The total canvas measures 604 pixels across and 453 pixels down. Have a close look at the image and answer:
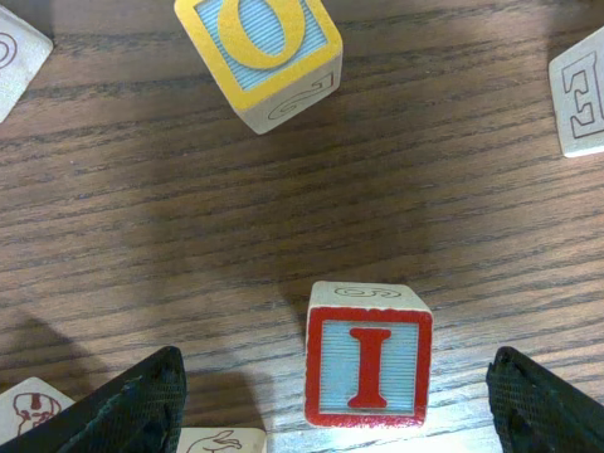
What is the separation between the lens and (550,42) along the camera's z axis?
0.382 feet

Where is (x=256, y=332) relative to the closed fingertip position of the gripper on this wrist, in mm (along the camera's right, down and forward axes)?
(-20, -1, 31)

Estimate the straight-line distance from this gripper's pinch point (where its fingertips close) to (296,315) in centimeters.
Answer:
3.2

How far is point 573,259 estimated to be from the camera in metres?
0.118

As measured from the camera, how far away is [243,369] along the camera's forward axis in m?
0.127

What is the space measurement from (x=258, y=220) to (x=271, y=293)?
0.074 ft

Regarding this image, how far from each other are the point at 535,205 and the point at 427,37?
0.198 ft

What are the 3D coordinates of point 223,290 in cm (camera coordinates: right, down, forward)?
(-2.4, 1.9, 12.6)

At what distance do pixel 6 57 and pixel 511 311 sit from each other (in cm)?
16.0

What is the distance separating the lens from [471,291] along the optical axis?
0.397ft

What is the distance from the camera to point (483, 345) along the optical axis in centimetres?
12.2

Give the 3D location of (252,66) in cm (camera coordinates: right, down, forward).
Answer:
(-1.1, -3.6, 9.3)

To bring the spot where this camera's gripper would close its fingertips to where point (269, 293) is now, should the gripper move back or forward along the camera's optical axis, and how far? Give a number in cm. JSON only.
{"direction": "forward", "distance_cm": 3.0}

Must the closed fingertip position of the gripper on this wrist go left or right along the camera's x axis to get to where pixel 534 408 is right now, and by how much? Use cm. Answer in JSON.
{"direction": "right", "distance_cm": 3.6}

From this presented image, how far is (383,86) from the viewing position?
0.120 metres

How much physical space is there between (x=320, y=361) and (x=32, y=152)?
106mm

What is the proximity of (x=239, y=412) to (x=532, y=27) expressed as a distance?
0.147 meters

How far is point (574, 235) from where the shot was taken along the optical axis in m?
0.118

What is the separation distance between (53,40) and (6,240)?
0.061m

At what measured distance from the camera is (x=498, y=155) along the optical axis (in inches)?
4.67

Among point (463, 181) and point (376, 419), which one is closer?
point (376, 419)

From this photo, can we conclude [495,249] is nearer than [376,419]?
No

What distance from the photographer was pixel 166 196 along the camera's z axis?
0.126m

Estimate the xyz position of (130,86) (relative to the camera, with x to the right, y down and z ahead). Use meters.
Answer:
(-0.051, -0.042, 0.125)
